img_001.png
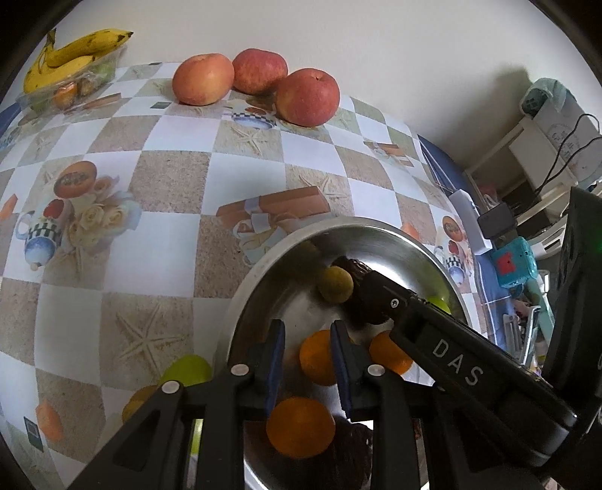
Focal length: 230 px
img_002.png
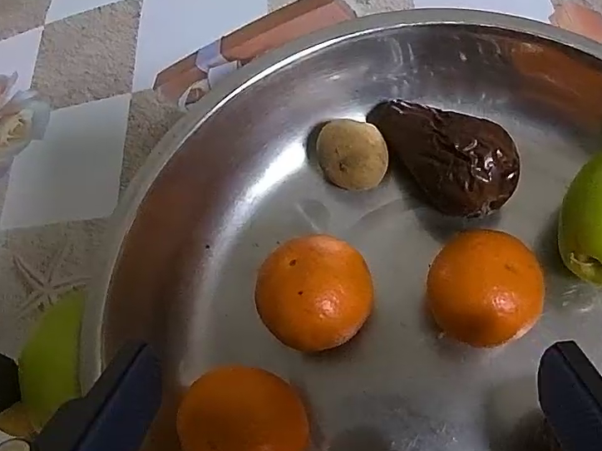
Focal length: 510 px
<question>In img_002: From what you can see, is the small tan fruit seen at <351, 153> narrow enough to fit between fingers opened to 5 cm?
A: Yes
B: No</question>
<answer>A: Yes</answer>
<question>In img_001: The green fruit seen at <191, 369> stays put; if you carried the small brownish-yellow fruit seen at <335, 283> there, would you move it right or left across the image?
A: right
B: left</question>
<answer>B: left</answer>
